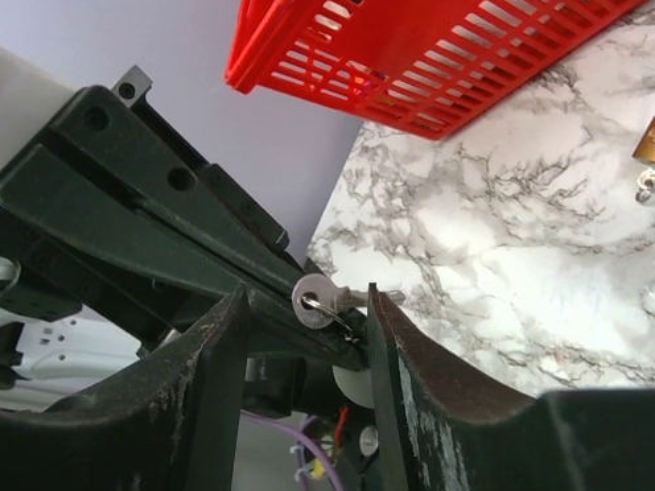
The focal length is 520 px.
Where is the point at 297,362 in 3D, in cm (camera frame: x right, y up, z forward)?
(-3.1, -12.2, 54.2)

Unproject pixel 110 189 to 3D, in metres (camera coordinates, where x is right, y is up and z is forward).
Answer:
(-0.071, 0.018, 0.169)

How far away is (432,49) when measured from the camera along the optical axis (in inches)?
17.06

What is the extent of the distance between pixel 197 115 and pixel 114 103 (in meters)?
0.570

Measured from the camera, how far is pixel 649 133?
34.6 cm

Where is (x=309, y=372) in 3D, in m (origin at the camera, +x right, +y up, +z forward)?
(-0.019, -0.133, 0.545)

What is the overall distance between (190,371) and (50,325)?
1.501 feet

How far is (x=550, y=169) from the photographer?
428 millimetres

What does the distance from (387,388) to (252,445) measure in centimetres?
70.5

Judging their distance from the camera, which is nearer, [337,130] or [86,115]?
[86,115]

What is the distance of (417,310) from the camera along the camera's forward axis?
0.520 meters

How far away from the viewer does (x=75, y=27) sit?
0.627 metres

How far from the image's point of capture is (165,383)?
0.278ft

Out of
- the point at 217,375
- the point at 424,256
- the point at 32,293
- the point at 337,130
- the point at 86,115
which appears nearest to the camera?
the point at 217,375

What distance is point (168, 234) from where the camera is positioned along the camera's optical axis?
6.52 inches

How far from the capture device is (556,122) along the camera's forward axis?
43.6cm

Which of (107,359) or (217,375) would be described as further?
(107,359)

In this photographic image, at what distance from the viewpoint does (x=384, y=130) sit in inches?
27.43

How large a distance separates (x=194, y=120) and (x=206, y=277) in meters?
0.596

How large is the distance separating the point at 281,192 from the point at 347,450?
1.295ft

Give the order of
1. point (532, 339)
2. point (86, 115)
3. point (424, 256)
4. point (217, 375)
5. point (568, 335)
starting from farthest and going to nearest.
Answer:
point (424, 256)
point (532, 339)
point (568, 335)
point (86, 115)
point (217, 375)

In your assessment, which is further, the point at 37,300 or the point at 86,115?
the point at 37,300

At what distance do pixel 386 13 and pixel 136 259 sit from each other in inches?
12.54
